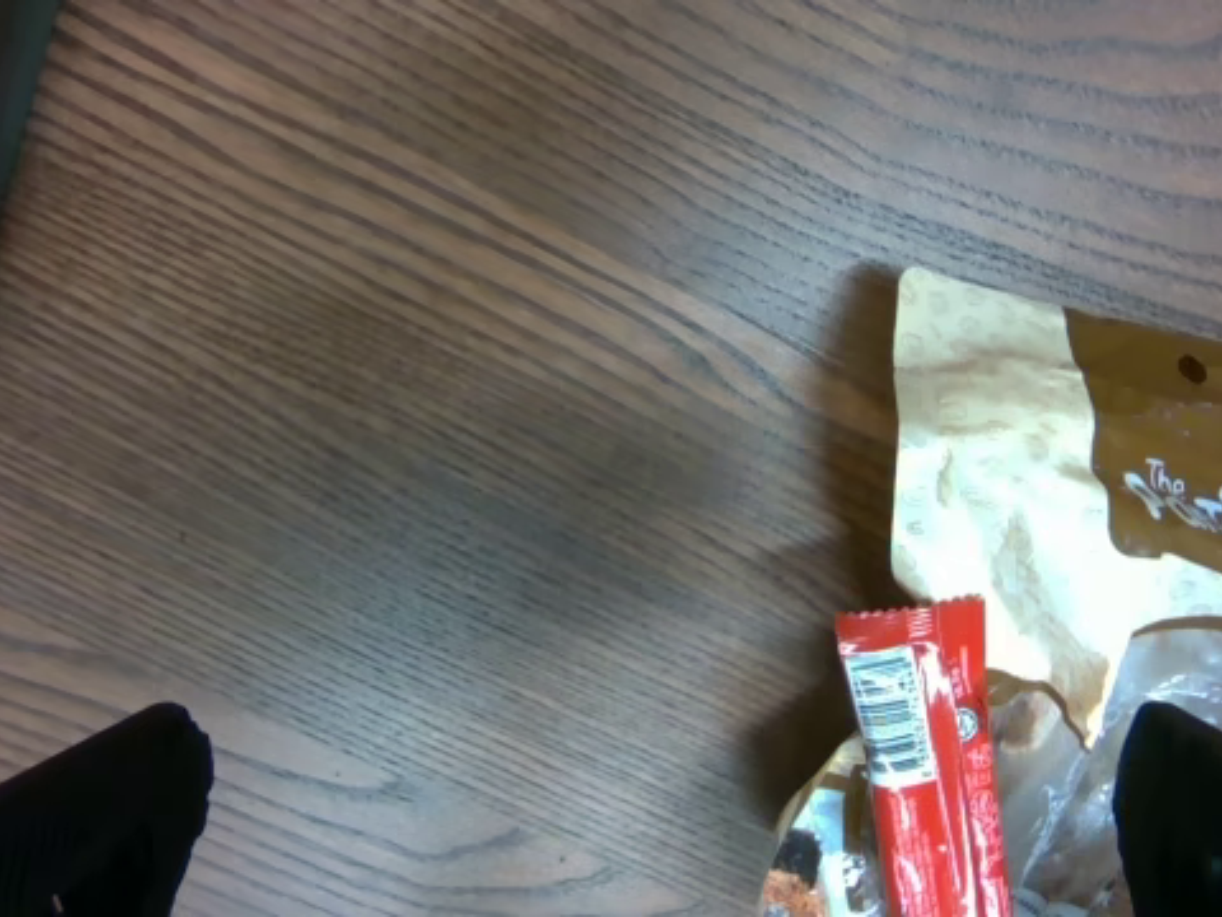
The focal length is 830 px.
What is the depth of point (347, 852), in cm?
24.6
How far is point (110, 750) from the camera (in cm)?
8.0
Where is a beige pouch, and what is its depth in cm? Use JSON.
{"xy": [1146, 475], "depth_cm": 18.7}
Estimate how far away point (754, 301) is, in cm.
21.3
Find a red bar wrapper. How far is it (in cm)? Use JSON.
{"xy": [910, 648], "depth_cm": 18.8}
